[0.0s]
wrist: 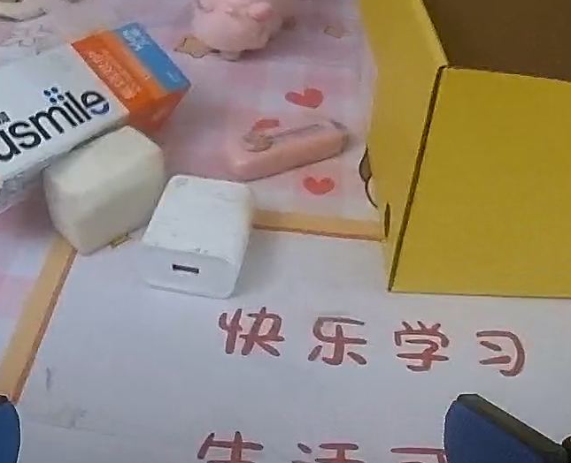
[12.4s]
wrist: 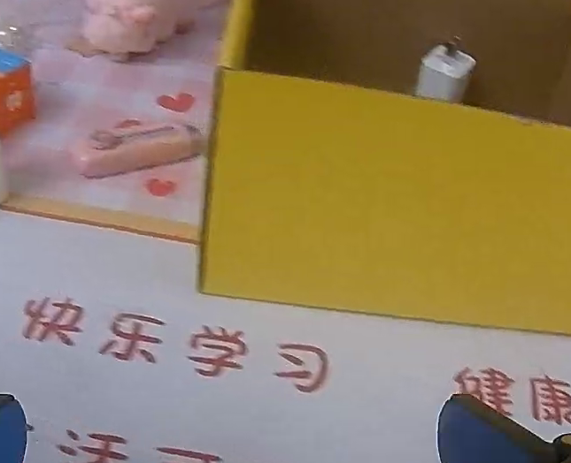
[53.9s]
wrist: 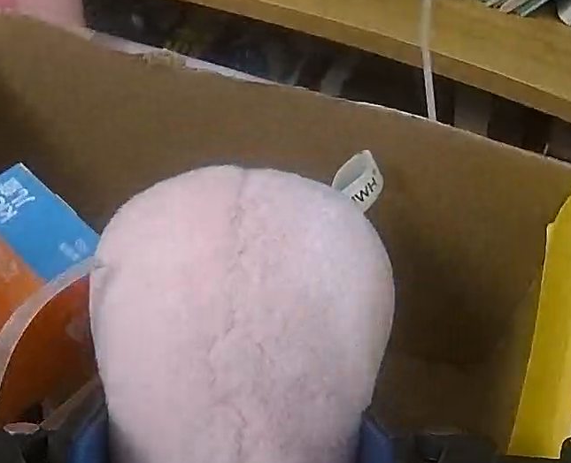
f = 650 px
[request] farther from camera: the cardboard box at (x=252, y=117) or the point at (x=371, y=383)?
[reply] cardboard box at (x=252, y=117)
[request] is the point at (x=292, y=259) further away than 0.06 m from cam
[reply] Yep
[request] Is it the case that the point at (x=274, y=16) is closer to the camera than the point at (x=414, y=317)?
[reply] Nope
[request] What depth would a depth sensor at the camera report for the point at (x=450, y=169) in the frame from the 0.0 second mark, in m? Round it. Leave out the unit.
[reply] 0.26
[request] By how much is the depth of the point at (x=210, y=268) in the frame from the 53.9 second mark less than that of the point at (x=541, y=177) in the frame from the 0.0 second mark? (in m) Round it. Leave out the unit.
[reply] 0.14
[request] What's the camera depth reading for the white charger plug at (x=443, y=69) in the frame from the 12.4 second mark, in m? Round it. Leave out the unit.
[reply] 0.41
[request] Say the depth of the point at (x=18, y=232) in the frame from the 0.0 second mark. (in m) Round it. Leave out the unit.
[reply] 0.32
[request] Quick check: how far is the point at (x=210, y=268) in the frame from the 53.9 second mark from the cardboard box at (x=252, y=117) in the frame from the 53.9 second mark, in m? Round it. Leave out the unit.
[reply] 0.08
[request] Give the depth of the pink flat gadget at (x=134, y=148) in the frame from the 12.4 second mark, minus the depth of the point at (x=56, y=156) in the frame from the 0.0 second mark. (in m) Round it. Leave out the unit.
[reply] 0.07
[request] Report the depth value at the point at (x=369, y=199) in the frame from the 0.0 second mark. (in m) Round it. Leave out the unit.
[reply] 0.36
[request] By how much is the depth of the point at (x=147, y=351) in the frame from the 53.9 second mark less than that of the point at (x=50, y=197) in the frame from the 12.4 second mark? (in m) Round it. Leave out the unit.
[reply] 0.23
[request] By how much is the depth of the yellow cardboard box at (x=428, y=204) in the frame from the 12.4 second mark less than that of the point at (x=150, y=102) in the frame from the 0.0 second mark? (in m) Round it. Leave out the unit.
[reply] 0.08
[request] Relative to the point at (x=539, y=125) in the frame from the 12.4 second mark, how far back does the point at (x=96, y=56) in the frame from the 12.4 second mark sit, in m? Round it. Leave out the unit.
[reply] 0.23
